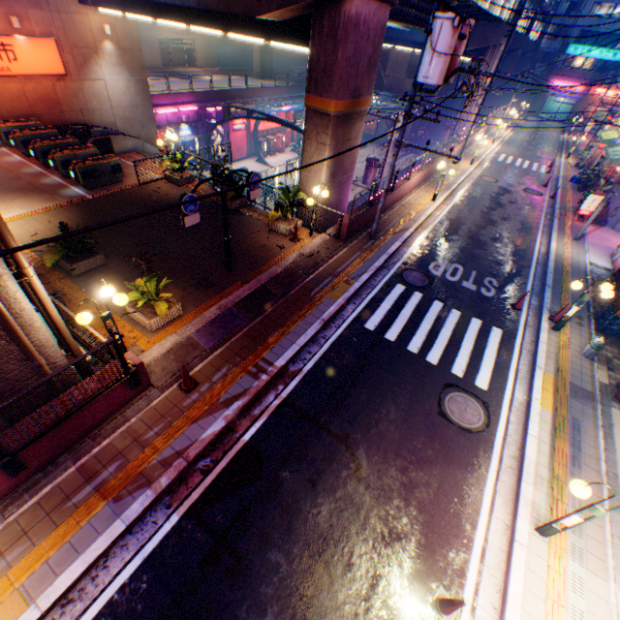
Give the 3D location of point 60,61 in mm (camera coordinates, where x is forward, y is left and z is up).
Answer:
(17250, 13881, 13827)

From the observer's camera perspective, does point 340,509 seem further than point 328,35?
No

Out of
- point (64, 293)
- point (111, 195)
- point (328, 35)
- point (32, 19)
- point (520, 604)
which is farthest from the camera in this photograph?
point (32, 19)

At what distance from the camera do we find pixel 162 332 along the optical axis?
8.78m

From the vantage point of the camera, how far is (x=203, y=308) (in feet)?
31.8

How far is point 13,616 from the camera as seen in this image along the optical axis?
467 cm

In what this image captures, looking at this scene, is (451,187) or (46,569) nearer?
(46,569)

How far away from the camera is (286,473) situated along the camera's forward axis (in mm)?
6809

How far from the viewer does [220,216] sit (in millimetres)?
14164

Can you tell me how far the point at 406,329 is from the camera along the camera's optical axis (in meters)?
10.6

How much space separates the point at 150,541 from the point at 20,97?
75.5 feet

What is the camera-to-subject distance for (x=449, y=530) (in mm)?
6375

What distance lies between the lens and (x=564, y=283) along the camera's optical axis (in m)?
13.7

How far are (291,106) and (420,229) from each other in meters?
22.7

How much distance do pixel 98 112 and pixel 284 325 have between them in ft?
68.7

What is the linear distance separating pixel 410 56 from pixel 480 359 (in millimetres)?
49730

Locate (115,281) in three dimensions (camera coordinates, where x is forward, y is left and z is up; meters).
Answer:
(10.13, 6.35, 0.93)

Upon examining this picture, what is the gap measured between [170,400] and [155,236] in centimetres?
753

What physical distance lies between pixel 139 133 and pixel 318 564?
89.8 ft

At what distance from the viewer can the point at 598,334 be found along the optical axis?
448 inches

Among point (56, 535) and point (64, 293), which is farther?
point (64, 293)

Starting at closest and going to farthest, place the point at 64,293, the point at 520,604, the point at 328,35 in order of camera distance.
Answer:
the point at 520,604 → the point at 64,293 → the point at 328,35

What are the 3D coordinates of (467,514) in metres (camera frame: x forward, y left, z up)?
(6.62, -3.36, -4.38)
